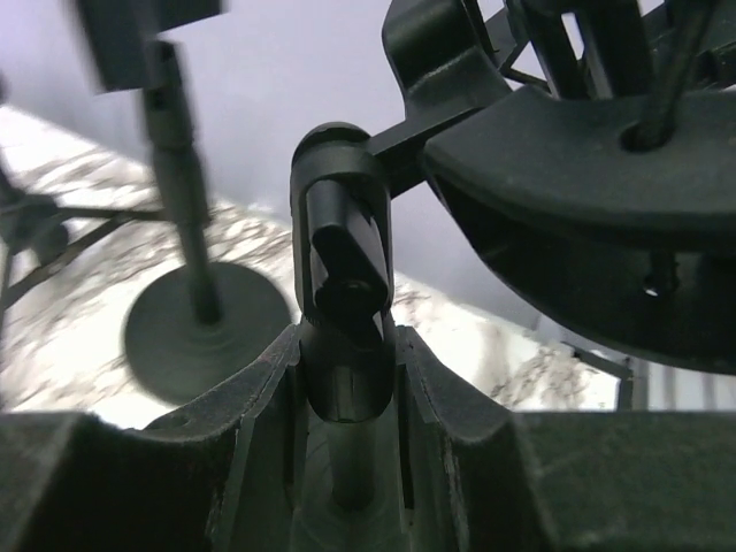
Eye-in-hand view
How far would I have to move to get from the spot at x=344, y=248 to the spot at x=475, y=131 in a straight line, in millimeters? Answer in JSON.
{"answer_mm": 36}
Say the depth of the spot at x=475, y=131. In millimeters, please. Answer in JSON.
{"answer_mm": 92}
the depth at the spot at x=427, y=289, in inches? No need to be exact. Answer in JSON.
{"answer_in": 14}
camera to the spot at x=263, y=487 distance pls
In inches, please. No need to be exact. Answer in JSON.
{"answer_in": 3}
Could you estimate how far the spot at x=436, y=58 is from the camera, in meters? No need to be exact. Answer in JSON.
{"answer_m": 0.13}
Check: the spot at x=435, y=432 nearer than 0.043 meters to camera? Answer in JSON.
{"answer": false}
